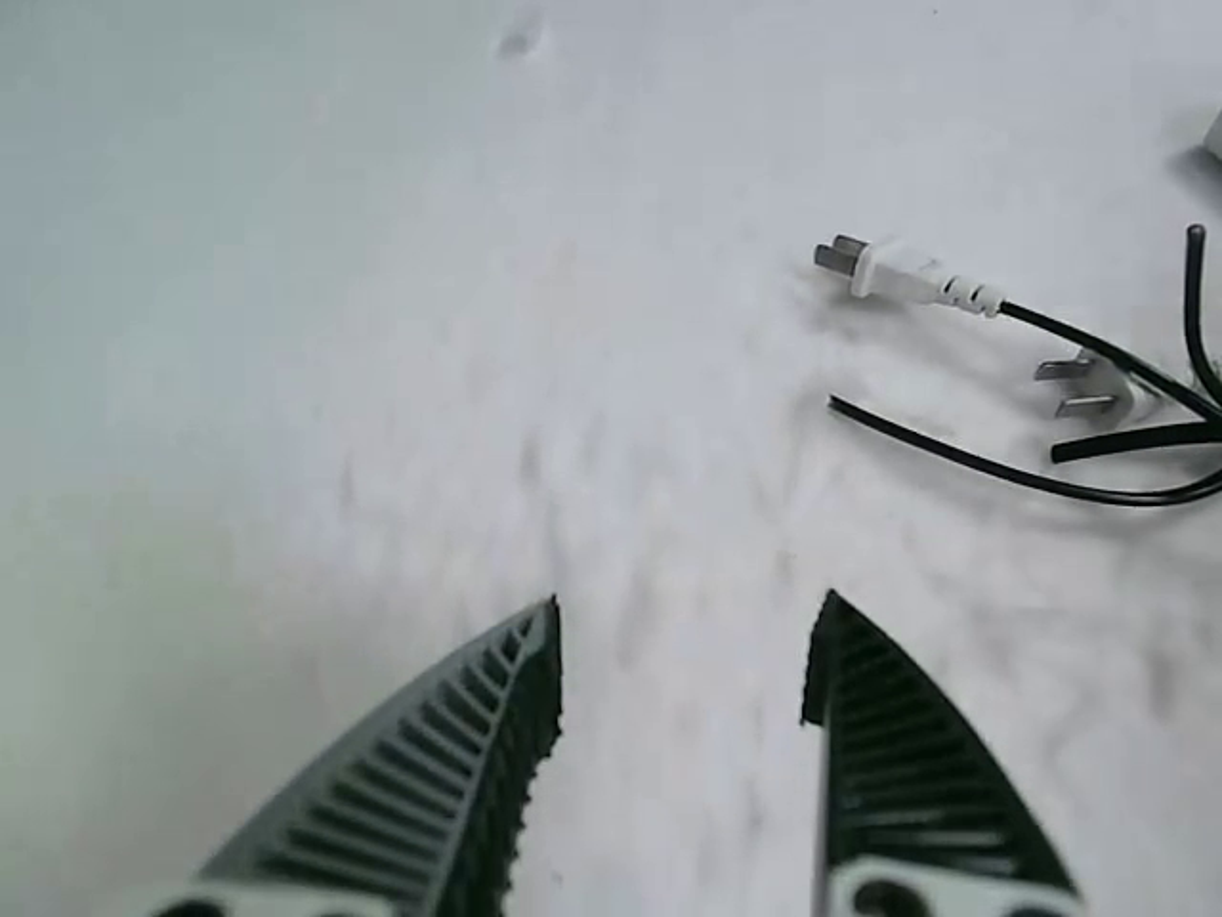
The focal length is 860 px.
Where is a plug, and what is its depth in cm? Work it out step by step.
Pixel: (888, 268)
Edges: (813, 258), (987, 284)
Size in the image = √((987 − 813)² + (284 − 258)²) = 176 px
Real size ≈ 4.8 cm
Distance = focal length × real size ÷ size in the image = 860 × 4.8 ÷ 176 = 23.5 cm
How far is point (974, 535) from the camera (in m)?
0.212
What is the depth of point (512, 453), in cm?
23.6
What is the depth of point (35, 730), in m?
0.207
